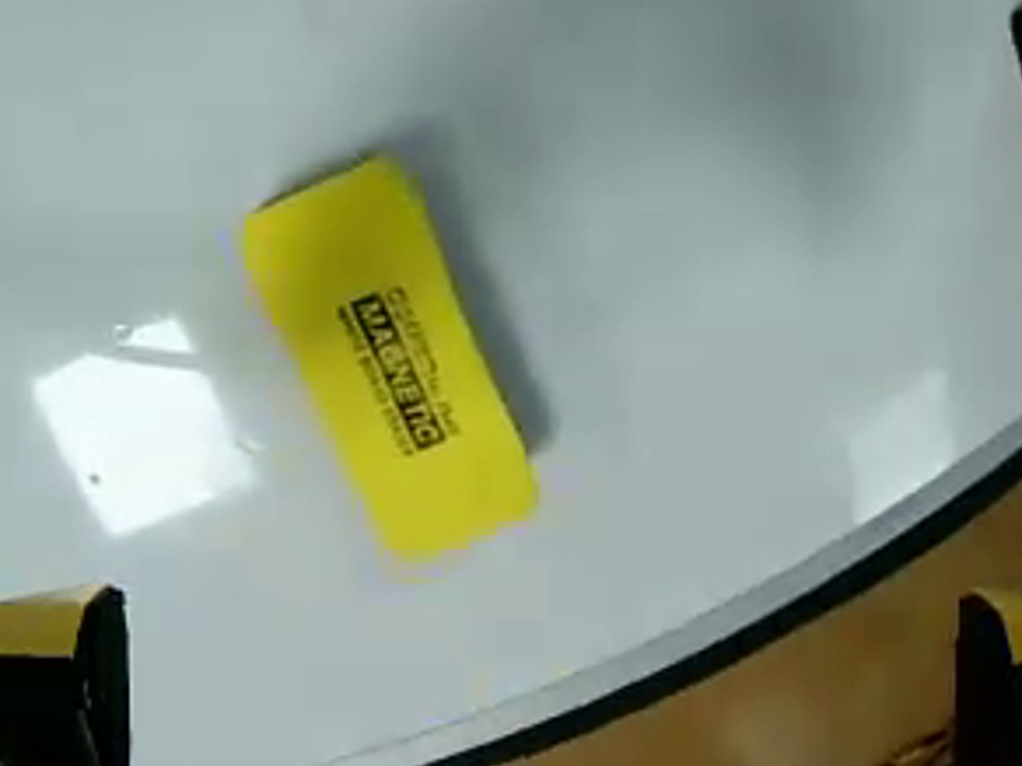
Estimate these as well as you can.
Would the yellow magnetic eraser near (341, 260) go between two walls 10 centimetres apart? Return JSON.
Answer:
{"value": true}
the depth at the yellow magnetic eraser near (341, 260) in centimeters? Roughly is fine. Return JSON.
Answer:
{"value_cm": 19}
